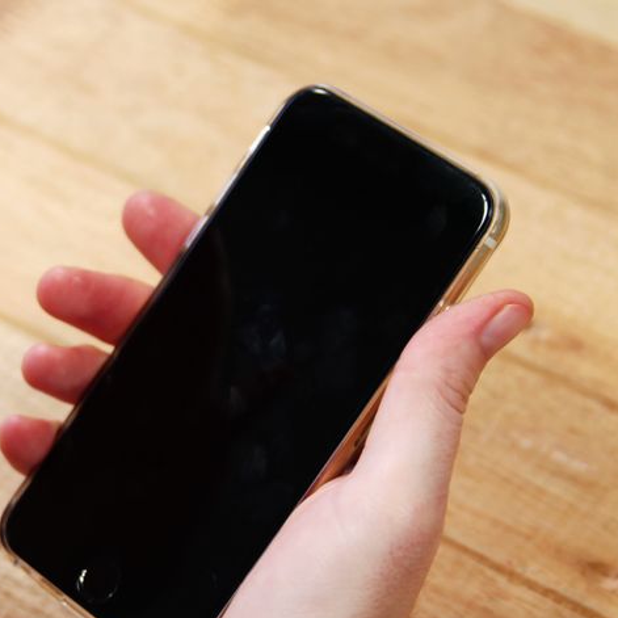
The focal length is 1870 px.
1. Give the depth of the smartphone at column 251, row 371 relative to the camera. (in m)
That's 0.442 m.
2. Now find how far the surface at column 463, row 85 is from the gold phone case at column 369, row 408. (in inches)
Around 5.5 in.
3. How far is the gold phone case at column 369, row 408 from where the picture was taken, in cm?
It's roughly 42.8 cm from the lens.
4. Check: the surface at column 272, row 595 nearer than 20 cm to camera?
nope
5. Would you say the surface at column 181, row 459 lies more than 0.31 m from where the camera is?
yep
